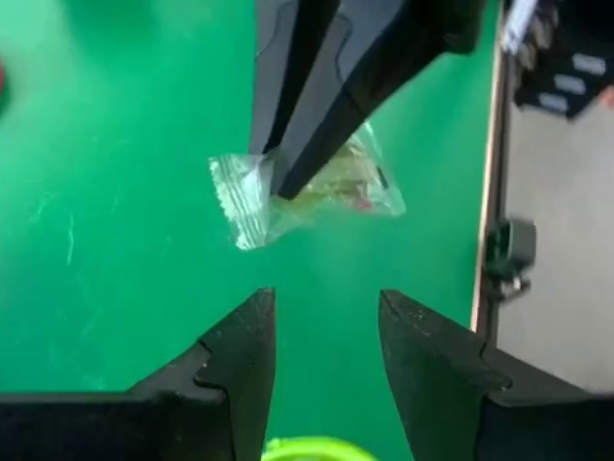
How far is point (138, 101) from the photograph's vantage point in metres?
0.470

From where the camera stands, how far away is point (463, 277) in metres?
0.425

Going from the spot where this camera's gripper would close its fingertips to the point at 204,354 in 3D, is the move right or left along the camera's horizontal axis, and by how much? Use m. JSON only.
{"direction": "left", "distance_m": 0.023}

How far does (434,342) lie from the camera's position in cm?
7.6

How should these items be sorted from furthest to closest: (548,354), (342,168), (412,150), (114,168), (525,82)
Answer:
(548,354) > (525,82) > (412,150) > (114,168) > (342,168)

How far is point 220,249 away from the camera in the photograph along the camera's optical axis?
0.409 metres

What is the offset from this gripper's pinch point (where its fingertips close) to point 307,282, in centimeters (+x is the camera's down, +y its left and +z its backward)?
(3.0, 0.6, -29.5)

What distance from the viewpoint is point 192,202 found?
426mm

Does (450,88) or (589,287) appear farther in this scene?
(589,287)

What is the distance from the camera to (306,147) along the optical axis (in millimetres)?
119

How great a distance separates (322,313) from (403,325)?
312mm

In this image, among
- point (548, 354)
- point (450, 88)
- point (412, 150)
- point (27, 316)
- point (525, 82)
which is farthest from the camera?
point (548, 354)

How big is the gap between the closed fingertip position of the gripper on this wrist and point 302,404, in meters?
0.282

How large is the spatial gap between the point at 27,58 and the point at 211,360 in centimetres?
56.9

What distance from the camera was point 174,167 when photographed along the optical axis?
0.441m

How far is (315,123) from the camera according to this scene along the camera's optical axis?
0.117 m

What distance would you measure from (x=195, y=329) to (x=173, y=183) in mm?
157

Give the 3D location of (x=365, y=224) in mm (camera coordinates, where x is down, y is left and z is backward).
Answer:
(-6, -60, -436)

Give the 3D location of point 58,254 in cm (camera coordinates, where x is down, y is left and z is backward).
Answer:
(2.3, 24.1, -38.9)

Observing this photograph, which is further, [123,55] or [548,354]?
[548,354]

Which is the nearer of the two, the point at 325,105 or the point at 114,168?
the point at 325,105

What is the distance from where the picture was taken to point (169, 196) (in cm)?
42.6

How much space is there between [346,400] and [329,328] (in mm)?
64

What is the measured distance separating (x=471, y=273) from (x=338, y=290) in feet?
0.458

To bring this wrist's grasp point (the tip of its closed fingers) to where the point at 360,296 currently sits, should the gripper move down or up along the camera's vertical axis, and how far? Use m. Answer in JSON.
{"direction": "down", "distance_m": 0.044}

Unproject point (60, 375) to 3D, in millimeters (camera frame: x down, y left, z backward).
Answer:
(126, 214, -347)

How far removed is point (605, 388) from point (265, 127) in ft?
4.922
